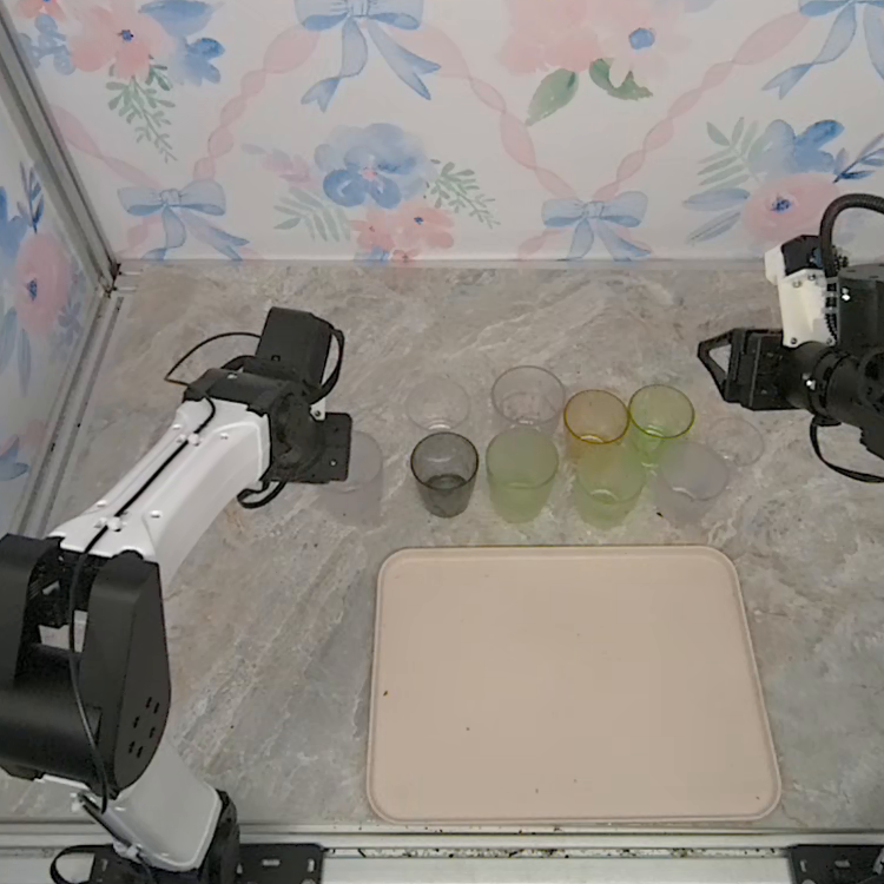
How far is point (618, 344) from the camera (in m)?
1.17
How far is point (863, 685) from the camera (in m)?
0.88
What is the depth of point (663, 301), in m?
1.22
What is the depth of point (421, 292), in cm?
122.7
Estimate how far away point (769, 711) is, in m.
0.85
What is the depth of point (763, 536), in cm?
98.5
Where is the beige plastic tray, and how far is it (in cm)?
(514, 684), 86.9 cm
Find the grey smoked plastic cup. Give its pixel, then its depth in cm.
(444, 469), 104.2 cm
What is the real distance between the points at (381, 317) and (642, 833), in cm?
69.1
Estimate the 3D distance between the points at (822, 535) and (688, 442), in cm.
18.4
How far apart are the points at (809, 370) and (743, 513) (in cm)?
33.8
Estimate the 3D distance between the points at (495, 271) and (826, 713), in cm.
68.6
